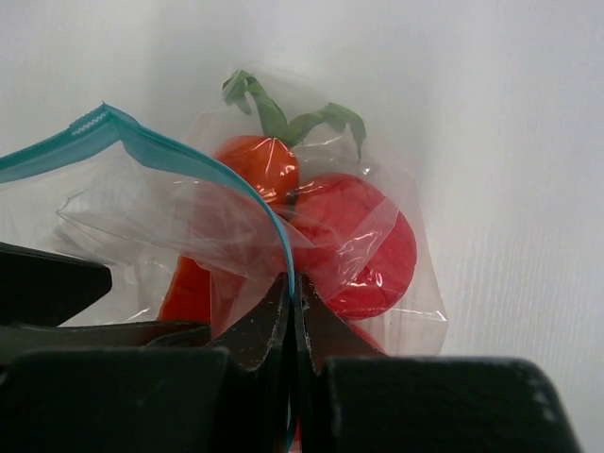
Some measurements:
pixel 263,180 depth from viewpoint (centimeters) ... 15.9
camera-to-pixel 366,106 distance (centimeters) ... 20.6
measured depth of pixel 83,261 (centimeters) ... 14.3
